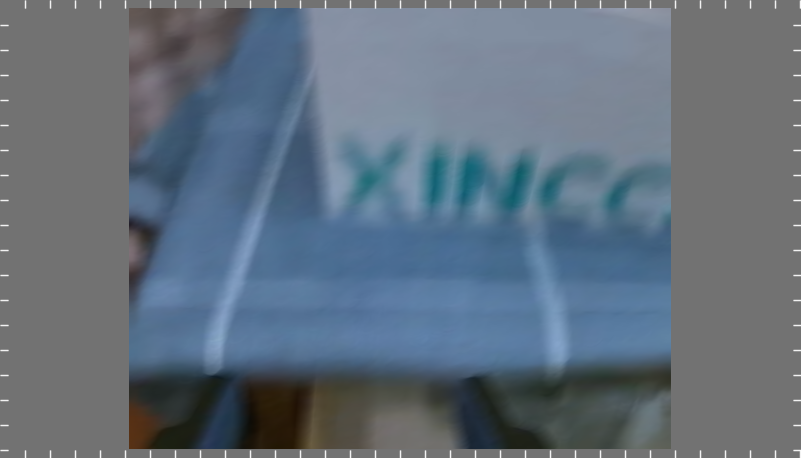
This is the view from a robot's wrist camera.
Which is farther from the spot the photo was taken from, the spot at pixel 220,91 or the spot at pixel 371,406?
The spot at pixel 371,406.
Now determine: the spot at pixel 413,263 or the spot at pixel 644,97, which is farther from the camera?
The spot at pixel 413,263.
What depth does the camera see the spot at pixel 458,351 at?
16.4 centimetres.
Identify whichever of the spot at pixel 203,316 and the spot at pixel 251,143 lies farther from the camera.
The spot at pixel 251,143.
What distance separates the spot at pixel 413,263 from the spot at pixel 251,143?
12.0 centimetres.
